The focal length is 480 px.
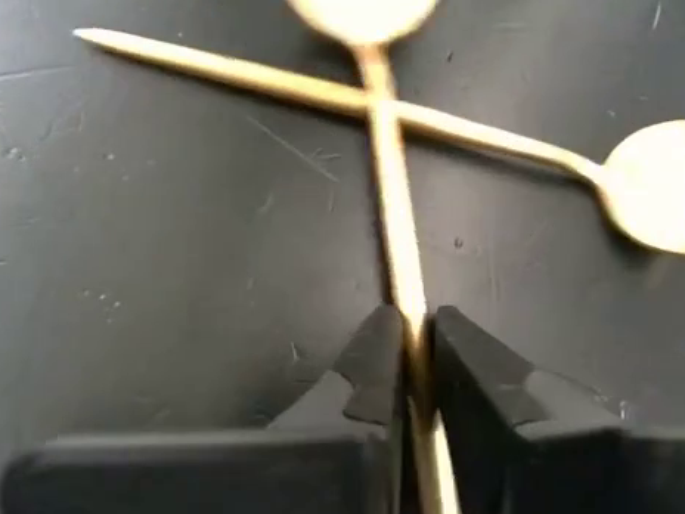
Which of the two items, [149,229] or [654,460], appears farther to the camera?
[149,229]

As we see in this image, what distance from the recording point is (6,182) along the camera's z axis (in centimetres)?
10.1

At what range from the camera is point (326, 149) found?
0.110 metres

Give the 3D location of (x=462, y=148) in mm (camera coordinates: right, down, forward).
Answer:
(29, -26, 114)

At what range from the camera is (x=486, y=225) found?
0.357ft

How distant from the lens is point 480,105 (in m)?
0.117

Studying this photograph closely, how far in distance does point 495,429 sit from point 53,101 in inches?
4.32

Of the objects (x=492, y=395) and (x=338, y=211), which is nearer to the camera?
(x=492, y=395)

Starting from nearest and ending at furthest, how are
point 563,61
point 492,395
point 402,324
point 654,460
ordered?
point 654,460, point 492,395, point 402,324, point 563,61

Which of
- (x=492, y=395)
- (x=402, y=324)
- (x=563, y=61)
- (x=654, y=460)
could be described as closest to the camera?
(x=654, y=460)

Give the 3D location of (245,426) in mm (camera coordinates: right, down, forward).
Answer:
(-18, 33, 93)

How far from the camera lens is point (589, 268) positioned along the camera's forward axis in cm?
10.8

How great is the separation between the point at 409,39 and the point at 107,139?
0.247 feet

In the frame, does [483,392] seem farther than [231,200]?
No

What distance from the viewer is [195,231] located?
0.102 metres

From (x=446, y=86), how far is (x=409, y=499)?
0.093 metres

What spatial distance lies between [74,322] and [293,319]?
0.138ft

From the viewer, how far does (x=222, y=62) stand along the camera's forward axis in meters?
0.111

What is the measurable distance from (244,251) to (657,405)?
9.6 cm

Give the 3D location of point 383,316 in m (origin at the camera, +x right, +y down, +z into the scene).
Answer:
(0.008, 0.012, 0.097)

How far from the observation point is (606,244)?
0.110 metres

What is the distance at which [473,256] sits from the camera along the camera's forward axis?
10.6 centimetres

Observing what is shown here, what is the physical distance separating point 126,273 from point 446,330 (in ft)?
0.212
